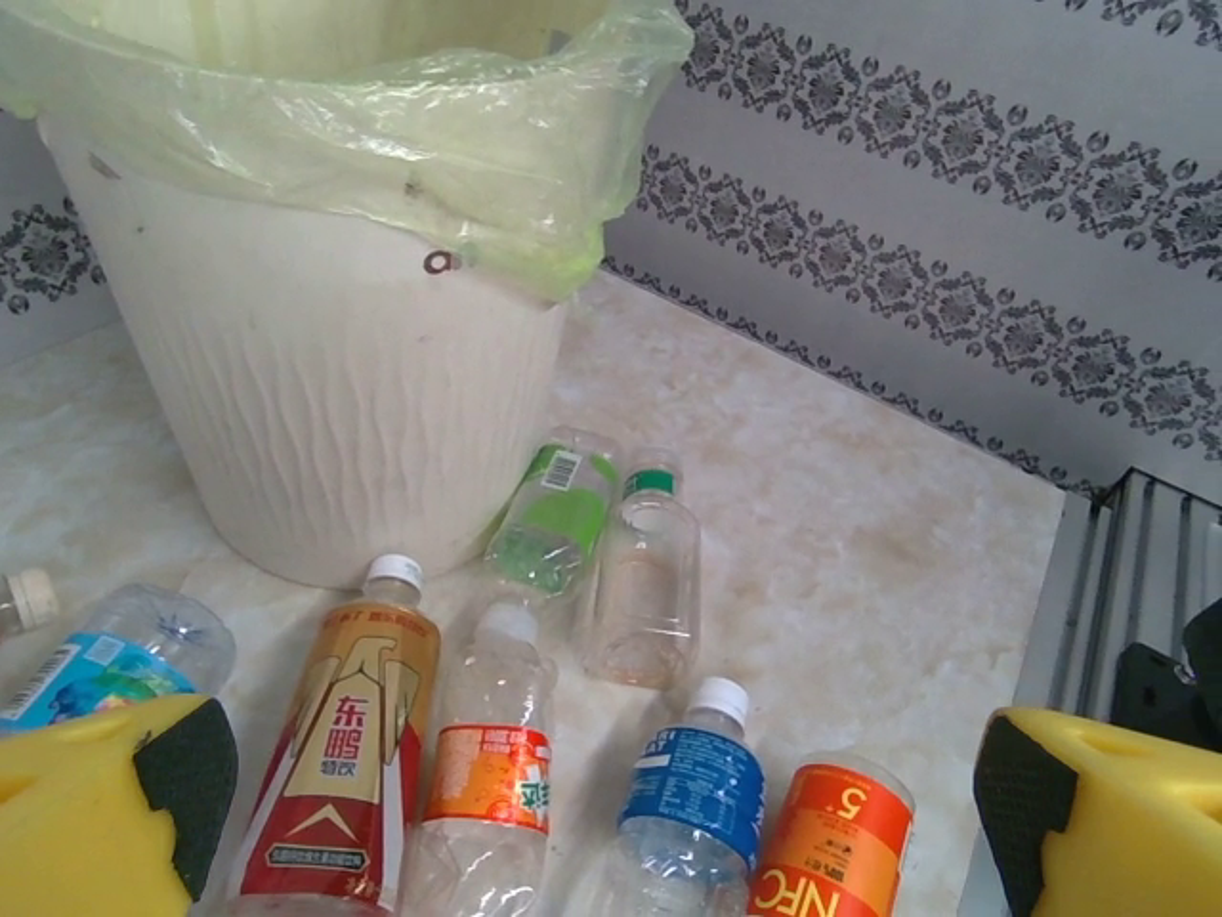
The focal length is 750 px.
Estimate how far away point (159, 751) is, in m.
0.079
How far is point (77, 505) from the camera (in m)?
0.466
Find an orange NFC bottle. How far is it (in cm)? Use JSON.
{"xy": [833, 854], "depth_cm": 32.2}
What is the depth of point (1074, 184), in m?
0.564
